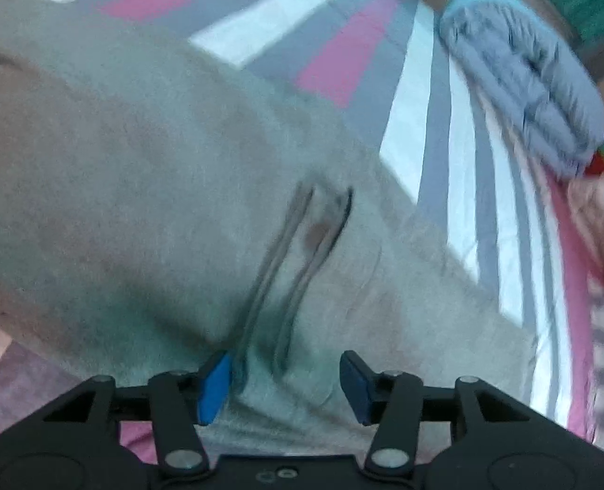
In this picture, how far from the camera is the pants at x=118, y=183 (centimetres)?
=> In this image, the depth of the pants at x=118, y=183 is roughly 17.0 cm.
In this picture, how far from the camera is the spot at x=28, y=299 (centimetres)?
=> In this image, the depth of the spot at x=28, y=299 is roughly 12.4 cm.
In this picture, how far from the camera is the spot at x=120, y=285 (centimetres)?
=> In this image, the depth of the spot at x=120, y=285 is roughly 15.2 cm.
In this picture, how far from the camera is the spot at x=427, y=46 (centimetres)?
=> In this image, the depth of the spot at x=427, y=46 is roughly 59.8 cm.
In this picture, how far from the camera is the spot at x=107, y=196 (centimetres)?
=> In this image, the depth of the spot at x=107, y=196 is roughly 16.4 cm.
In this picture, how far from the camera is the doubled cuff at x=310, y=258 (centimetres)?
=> In this image, the depth of the doubled cuff at x=310, y=258 is roughly 20.5 cm.
